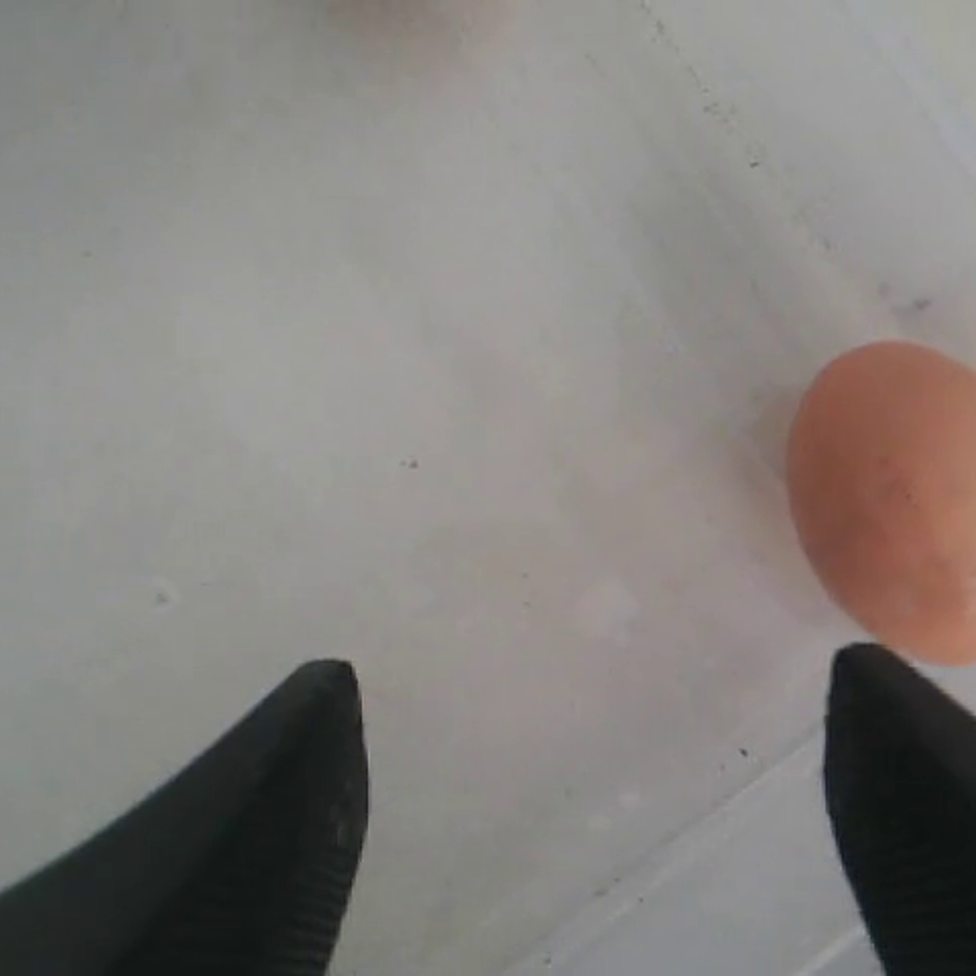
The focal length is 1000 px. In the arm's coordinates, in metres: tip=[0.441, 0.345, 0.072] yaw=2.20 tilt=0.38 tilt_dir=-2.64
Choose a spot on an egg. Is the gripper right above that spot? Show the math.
Egg: at (924, 499)
Going straight down, the gripper lands at: (558, 618)
Error right in the image: about 0.057 m
Error up in the image: about 0.028 m
Image right, in the arm's axes = (cos(yaw), sin(yaw)) = (cos(2.20), sin(2.20)) = (-0.589, 0.808)
Image up, in the arm's axes = (-sin(yaw), cos(yaw)) = (-0.808, -0.589)
Move = error right * image right + error up * image up = 0.057 * (-0.589, 0.808) + 0.028 * (-0.808, -0.589) = (-0.056, 0.030) m
New position = tip + move = (0.441, 0.345) + (-0.056, 0.030) = (0.385, 0.375) m
Distance to move = sqrt((-0.056)^2 + 0.030^2) = 0.064 m
Lined up (within 0.02 m)? 0.064 >= 0.02, so no
